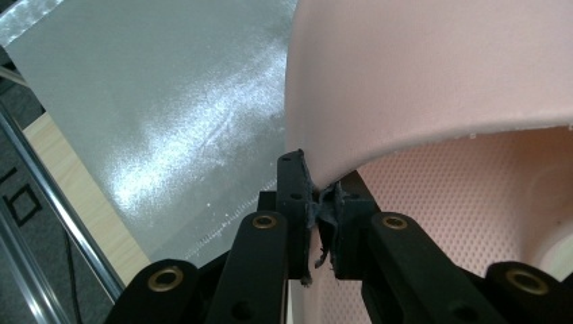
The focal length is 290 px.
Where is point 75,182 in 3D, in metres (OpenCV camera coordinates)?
(-0.287, 0.028, 0.394)

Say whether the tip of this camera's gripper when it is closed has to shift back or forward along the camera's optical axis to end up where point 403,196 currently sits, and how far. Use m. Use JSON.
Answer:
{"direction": "forward", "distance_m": 0.073}

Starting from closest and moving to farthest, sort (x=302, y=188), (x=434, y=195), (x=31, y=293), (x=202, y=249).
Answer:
(x=302, y=188), (x=434, y=195), (x=202, y=249), (x=31, y=293)

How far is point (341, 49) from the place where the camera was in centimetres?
8.8

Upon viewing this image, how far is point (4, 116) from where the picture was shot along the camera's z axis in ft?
0.732

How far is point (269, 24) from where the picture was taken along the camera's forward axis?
0.270 metres

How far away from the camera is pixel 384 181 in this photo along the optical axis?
18.8 centimetres

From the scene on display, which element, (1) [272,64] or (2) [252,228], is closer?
(2) [252,228]

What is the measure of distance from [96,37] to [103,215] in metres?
0.225

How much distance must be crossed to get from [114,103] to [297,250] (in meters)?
0.262

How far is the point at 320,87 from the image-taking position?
0.311 feet

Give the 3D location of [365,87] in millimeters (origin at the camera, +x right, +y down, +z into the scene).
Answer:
(22, -21, 80)

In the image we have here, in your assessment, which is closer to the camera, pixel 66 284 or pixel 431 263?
pixel 431 263

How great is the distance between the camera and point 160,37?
0.278 metres

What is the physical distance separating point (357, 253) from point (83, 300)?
4.130 feet

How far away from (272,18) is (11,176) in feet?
4.328

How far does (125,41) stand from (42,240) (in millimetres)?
1125

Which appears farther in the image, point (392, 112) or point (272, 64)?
point (272, 64)

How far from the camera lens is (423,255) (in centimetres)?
6.3

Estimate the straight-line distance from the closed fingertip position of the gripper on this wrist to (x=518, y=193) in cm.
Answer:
15.3

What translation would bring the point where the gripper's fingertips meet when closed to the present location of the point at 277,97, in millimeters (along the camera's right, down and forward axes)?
(-17, -64, 146)

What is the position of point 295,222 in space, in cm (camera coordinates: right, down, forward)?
(0.2, 1.7, 8.2)

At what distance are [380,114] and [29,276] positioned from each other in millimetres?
1380

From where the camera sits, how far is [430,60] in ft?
0.231

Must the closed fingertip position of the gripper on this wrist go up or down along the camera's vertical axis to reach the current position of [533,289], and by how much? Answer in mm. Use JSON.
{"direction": "down", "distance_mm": 18}

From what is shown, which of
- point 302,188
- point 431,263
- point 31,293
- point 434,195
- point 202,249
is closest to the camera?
point 431,263

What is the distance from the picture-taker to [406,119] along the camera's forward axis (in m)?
0.070
